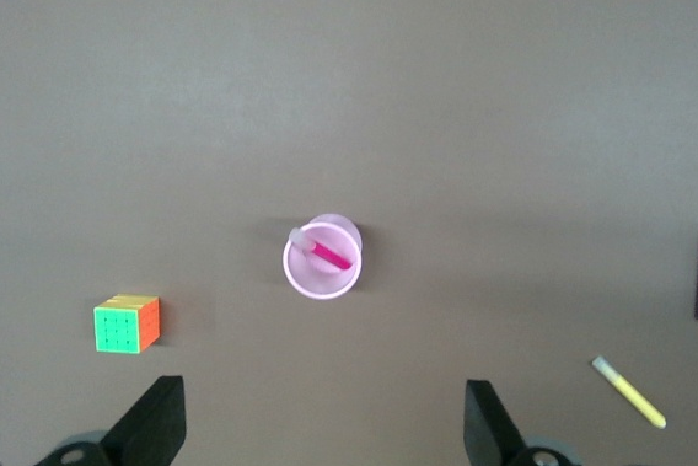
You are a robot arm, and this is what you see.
the pink marker offset left or right (centimeters): 5.4 left
the cup sideways correction (centimeters): 4.1 left
the cup depth (centimeters): 60.5
Gripper-view vertical move to the pink marker: up
